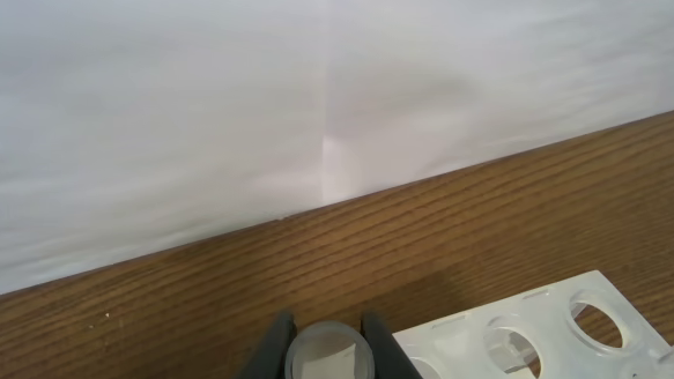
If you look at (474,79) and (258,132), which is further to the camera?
(474,79)

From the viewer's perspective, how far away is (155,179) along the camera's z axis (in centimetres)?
21.2

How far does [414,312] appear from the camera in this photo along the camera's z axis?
0.22 metres

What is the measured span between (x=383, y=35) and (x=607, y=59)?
199 millimetres

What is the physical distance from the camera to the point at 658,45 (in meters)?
0.30

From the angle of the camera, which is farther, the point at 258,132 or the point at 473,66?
the point at 473,66

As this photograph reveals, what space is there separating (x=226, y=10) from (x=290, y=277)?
154 millimetres

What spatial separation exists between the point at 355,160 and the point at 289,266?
85 mm

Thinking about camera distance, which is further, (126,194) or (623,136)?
(623,136)

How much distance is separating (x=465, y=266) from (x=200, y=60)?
0.20m

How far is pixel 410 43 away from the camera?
214mm

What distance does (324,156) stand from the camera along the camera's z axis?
0.812 ft

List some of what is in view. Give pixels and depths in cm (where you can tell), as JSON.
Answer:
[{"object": "clear test tube", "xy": [330, 366]}, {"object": "white perforated rack", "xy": [543, 324], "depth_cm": 11.7}]

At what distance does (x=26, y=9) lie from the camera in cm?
14.0

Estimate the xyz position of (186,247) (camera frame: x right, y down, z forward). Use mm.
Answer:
(-103, 40, 252)

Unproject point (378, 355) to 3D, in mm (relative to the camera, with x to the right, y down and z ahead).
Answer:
(8, 33, 73)

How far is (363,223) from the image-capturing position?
27.0 centimetres

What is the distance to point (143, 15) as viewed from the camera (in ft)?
0.51
